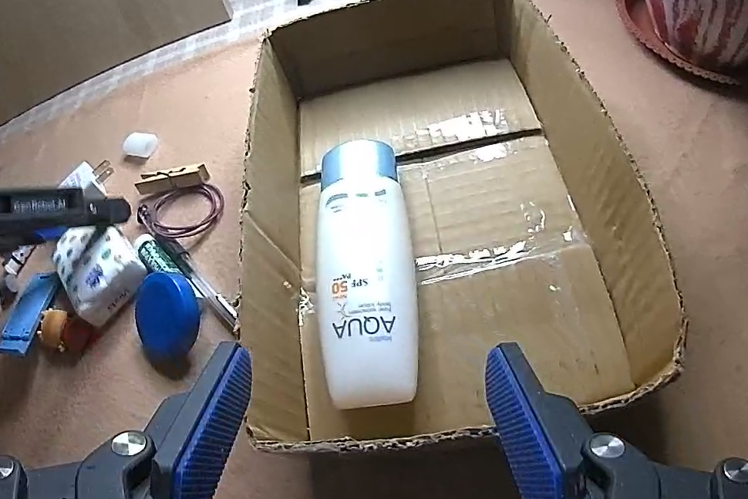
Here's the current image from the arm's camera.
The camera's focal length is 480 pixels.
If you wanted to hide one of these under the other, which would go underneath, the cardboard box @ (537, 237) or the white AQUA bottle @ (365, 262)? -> the white AQUA bottle
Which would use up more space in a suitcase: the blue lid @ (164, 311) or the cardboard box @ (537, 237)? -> the cardboard box
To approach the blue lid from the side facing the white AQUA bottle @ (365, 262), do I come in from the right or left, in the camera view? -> right
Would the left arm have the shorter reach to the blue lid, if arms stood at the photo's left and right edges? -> yes
